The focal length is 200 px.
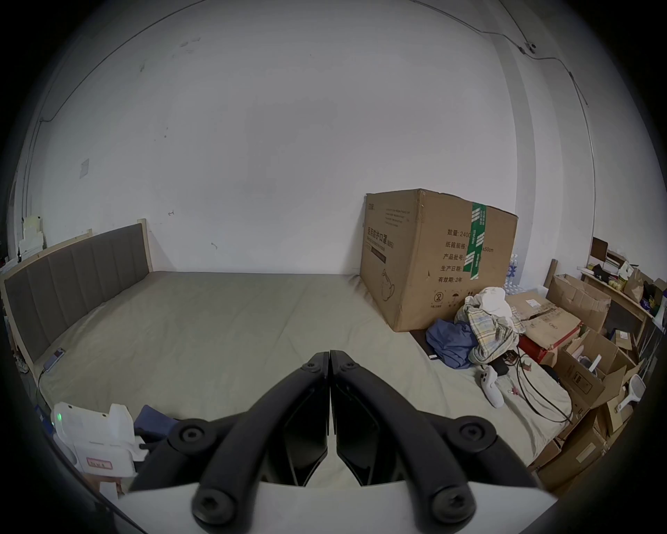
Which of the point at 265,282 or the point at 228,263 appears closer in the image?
the point at 265,282

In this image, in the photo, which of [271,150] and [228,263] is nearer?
[271,150]

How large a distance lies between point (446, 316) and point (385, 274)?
11.99 inches

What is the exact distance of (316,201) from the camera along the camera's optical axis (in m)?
1.09

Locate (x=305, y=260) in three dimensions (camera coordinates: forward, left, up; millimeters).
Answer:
(1195, 171, 43)

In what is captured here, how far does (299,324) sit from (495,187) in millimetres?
1731

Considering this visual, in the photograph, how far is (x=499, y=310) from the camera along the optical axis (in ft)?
1.75

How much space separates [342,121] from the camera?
942 mm

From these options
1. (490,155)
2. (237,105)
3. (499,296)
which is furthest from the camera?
(490,155)

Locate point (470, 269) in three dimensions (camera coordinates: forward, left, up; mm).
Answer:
(623, -508, -8)

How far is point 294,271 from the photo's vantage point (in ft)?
3.96

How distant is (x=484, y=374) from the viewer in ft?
1.34

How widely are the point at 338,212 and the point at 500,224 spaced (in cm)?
84.0

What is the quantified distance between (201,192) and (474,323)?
4.858 ft

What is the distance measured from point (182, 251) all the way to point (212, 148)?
2.254 feet

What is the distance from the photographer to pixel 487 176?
111.9 cm

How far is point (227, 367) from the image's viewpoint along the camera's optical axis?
0.45 metres

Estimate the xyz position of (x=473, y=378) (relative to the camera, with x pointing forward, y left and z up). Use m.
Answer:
(0.425, -0.413, -0.327)

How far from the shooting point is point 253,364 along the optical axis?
18.85 inches

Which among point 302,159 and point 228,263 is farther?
point 228,263

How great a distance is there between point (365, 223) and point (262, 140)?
78.5 centimetres

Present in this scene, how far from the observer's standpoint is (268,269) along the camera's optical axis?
1.18m

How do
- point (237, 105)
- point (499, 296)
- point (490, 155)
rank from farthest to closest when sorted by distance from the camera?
point (490, 155)
point (237, 105)
point (499, 296)
